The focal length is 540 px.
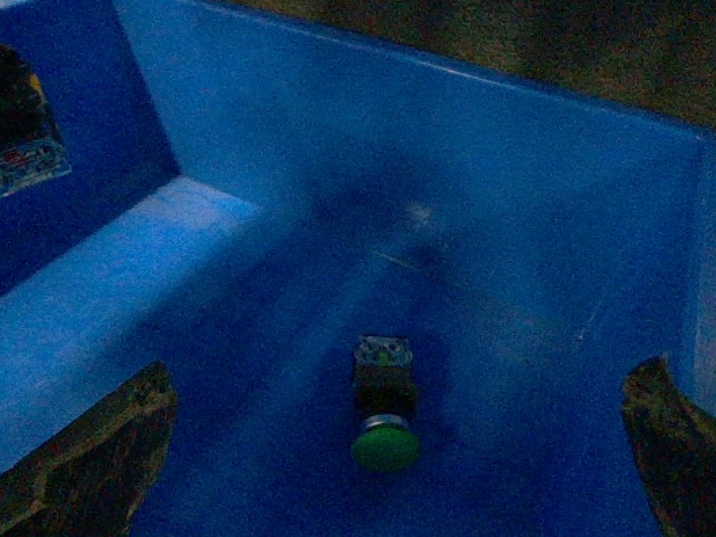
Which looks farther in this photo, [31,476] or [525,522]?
[525,522]

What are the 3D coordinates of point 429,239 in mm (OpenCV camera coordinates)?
(53, -22, 411)

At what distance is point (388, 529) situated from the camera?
0.29 meters

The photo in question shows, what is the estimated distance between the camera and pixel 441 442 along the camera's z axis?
33.0cm

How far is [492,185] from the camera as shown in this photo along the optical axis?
0.36 meters

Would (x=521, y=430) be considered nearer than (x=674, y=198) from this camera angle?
No

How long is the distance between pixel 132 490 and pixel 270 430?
24.8 centimetres

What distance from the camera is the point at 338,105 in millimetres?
382

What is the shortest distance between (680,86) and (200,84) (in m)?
0.34

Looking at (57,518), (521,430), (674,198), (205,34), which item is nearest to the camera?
(57,518)

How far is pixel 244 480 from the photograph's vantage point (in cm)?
30.7

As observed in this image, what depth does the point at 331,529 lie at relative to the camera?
0.956ft

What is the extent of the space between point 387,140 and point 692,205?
7.68 inches

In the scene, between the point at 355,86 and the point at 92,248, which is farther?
the point at 92,248

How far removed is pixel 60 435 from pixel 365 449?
23.8 centimetres

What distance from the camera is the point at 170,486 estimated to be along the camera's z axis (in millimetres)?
303

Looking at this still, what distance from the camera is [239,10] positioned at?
0.38 metres

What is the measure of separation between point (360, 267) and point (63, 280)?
224 mm

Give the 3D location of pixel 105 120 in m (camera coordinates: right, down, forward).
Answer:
(-0.218, -0.128, 0.462)

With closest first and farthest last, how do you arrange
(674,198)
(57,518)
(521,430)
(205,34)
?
(57,518) < (674,198) < (521,430) < (205,34)

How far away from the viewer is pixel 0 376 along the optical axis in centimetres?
34.4

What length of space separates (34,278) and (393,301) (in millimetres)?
269

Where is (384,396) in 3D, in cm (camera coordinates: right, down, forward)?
(1.5, 7.4, 31.8)
